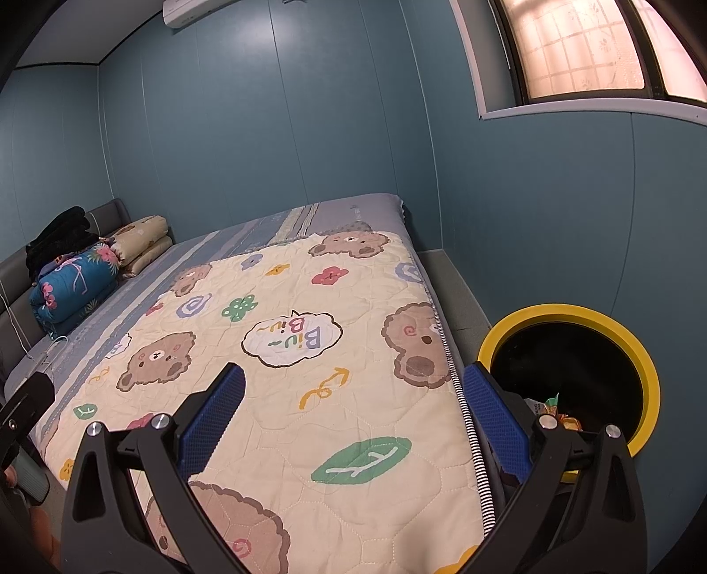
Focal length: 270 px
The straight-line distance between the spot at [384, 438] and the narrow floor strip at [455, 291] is 1.3 m.
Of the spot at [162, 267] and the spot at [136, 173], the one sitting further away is the spot at [136, 173].
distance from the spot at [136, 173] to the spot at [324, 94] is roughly 1.7 m
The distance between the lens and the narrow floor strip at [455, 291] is 1.4 m.
